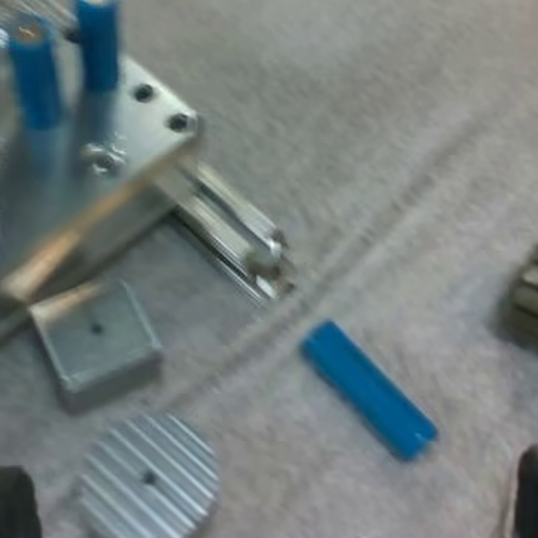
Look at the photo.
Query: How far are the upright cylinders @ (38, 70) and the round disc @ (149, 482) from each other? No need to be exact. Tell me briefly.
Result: Roughly 16 centimetres.
